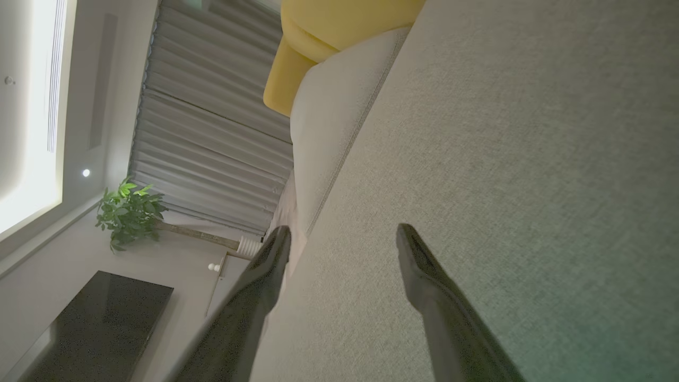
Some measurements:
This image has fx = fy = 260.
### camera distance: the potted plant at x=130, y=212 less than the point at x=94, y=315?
No.

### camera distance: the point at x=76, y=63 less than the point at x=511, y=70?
No.

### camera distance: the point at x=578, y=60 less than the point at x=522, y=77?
Yes.

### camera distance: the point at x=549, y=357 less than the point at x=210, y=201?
Yes.

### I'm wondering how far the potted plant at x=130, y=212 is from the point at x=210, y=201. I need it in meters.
Approximately 1.101 m.

